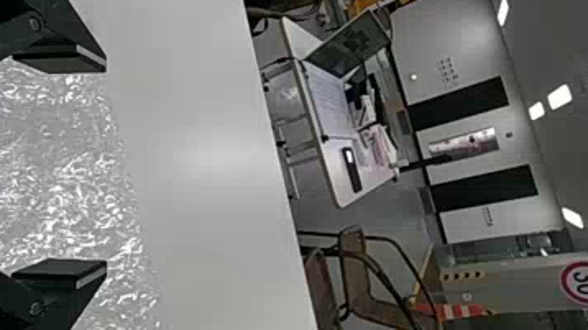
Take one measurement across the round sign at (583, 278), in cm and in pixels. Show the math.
Actual size ≈ 42.8 cm
Edges: (583, 261), (583, 304)
Size in the image = 304 - 261 = 43 px
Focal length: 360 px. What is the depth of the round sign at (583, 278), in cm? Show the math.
Depth = focal length * actual size / size in the image = 360 * 42.8 / 43 = 358.3 cm
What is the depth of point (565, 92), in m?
5.45
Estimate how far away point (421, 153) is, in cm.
930.8
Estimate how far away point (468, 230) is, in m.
8.86
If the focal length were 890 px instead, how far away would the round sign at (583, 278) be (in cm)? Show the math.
Depth = focal length * actual size / size in the image = 890 * 42.8 / 43 = 885.9 cm
